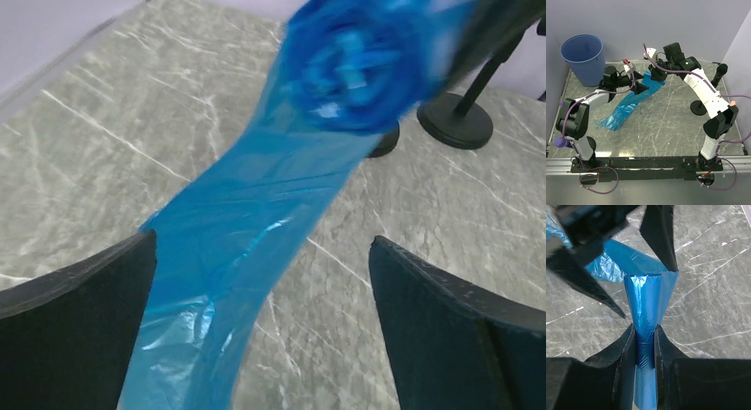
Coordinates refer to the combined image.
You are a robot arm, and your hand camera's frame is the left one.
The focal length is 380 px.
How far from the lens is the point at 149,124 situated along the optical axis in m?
0.462

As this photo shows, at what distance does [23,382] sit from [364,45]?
0.295 feet

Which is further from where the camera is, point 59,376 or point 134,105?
point 134,105

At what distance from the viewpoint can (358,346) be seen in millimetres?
336

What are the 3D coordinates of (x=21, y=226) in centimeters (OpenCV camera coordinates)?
(-24.3, 2.1, 36.1)

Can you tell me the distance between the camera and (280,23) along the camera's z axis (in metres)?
0.648

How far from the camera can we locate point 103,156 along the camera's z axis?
42.4 centimetres

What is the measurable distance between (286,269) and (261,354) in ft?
0.274

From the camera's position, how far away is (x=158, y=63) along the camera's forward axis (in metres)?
0.535

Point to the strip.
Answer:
[239,254]

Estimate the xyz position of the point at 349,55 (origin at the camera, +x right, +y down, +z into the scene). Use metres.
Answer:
(0.014, -0.027, 0.066)

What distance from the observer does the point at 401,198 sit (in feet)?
1.462

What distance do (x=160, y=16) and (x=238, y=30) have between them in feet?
0.424

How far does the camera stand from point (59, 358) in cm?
8.5

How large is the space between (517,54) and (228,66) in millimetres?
481

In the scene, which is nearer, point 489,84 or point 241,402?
point 241,402

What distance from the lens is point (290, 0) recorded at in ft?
2.134
